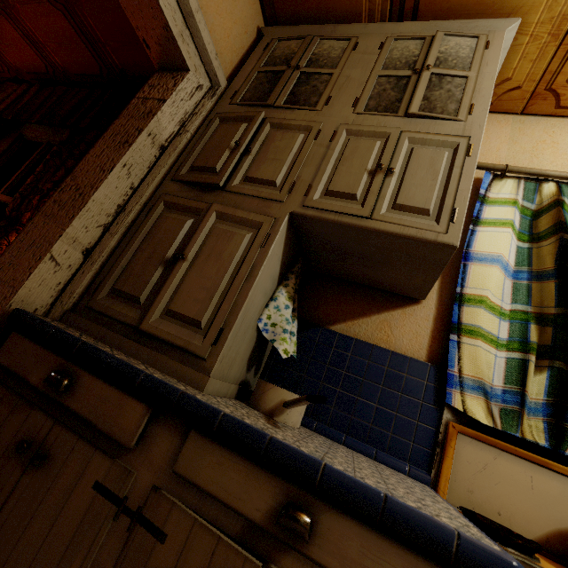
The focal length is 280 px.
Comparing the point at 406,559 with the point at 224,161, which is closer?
the point at 406,559

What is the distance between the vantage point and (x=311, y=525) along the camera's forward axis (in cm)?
56

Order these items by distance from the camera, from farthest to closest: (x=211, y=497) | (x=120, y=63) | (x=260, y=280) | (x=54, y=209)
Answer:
(x=120, y=63) → (x=54, y=209) → (x=260, y=280) → (x=211, y=497)

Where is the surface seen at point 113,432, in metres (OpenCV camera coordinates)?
(-0.44, 0.38, 0.73)

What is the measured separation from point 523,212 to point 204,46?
1.80 m

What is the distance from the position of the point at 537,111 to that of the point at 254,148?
5.67 ft

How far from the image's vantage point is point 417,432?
1140 mm

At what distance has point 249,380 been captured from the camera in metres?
1.26

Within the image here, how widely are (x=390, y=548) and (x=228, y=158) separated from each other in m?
1.42

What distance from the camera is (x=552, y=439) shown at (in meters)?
1.00

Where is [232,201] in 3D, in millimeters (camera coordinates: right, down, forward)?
(-221, -359, 1229)

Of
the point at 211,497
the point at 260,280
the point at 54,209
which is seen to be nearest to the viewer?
the point at 211,497

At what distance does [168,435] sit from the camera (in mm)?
724

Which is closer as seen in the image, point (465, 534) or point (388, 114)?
point (465, 534)

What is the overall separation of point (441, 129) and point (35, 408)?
1.73 meters

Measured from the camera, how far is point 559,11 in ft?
4.32

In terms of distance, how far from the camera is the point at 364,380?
1.26 metres

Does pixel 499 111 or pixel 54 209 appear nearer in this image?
pixel 54 209

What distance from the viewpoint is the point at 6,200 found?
2479mm

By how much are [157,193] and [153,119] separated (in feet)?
1.10

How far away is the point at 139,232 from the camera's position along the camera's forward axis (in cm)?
125

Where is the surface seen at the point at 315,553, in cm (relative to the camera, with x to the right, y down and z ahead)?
(6, 53, 56)

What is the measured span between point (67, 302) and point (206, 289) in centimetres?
60
